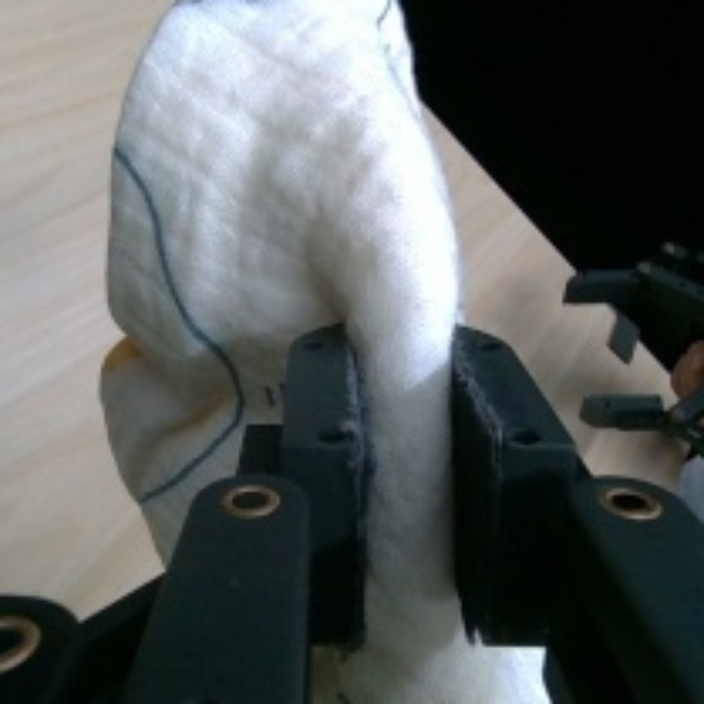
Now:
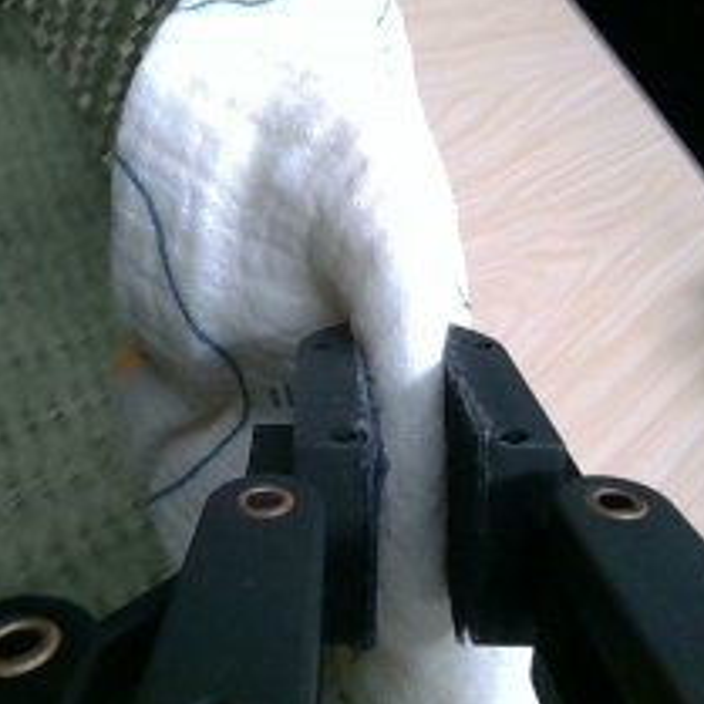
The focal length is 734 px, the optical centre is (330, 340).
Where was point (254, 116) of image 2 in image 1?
moved
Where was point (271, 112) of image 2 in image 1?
moved
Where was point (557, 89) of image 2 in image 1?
hidden
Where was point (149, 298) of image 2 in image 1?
moved
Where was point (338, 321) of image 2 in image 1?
moved
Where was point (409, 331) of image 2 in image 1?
moved
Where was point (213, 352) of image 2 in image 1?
moved
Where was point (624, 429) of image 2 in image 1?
hidden
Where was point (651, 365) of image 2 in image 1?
hidden
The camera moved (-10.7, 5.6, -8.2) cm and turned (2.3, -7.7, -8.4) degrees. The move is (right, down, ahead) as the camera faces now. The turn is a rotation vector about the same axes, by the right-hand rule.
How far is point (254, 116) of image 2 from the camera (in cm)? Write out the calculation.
Match in image 1: it moved, so can't triangulate
Depth ≈ 11.1 cm
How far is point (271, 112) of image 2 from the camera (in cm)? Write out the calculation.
Match in image 1: it moved, so can't triangulate
Depth ≈ 11.0 cm
